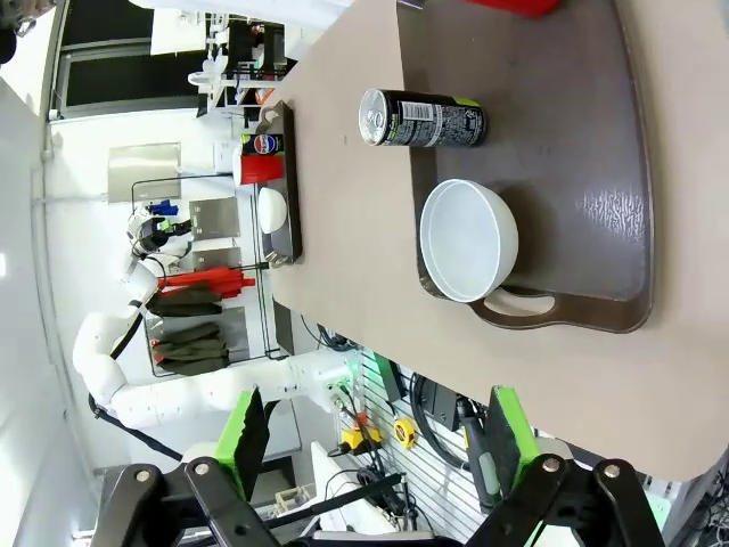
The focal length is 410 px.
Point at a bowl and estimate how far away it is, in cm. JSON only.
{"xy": [468, 238], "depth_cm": 41.7}
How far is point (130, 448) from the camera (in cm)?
378.5
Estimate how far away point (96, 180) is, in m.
3.552
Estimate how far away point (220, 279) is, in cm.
410.2
